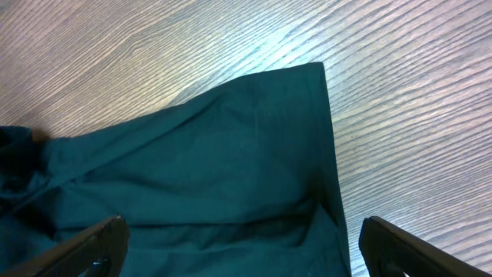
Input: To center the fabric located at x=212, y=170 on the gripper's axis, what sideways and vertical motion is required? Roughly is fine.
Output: Left: 4cm; down: 10cm
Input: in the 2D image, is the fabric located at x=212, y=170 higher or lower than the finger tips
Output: Higher
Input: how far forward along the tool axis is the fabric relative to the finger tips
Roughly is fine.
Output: 21cm
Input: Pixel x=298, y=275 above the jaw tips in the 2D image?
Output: No
